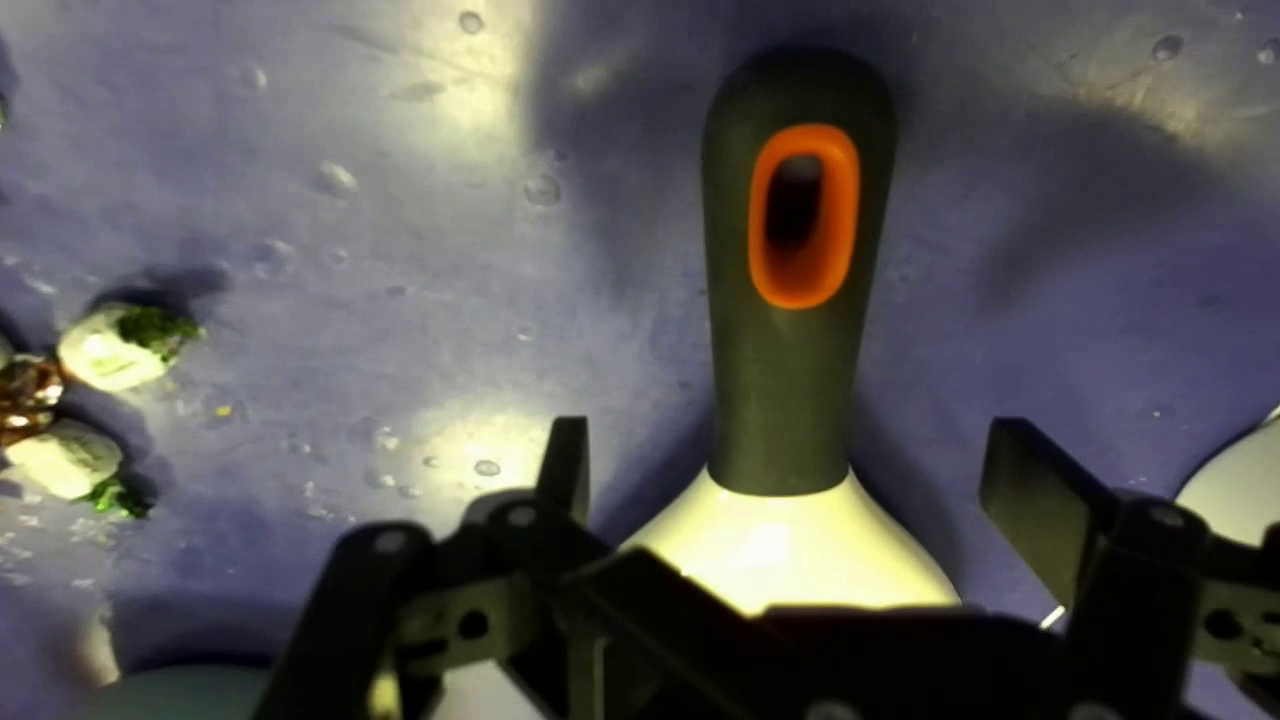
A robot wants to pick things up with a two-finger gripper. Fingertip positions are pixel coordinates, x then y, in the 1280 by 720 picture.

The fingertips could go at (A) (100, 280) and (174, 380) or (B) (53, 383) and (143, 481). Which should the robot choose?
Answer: A

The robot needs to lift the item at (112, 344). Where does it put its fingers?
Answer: [[85, 266], [191, 391]]

